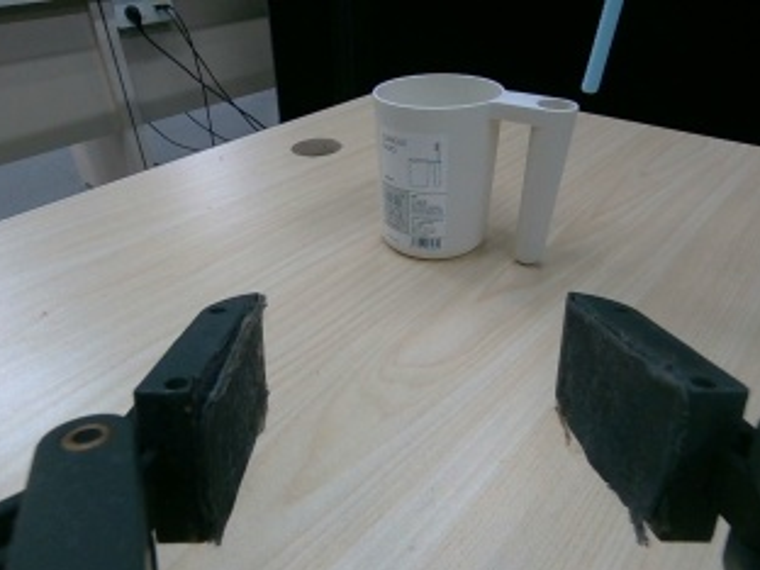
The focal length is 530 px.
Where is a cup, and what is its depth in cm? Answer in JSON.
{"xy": [439, 110], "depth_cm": 27.6}
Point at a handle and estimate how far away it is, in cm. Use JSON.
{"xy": [546, 113], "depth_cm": 26.8}
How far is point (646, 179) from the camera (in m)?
0.42
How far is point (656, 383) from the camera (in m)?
0.07
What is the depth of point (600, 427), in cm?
8.8
